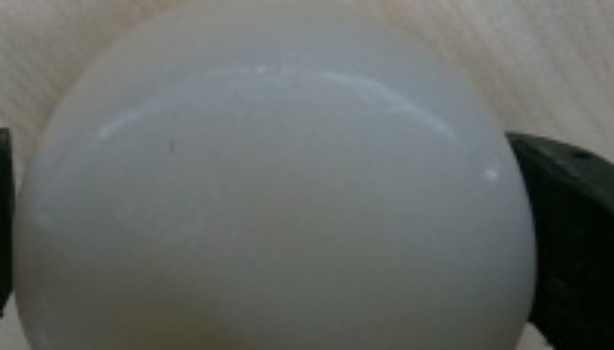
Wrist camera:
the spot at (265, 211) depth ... 0.075 m
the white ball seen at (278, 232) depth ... 0.076 m
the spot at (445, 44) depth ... 0.109 m
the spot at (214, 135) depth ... 0.071 m
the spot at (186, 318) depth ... 0.079 m
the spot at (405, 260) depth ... 0.079 m
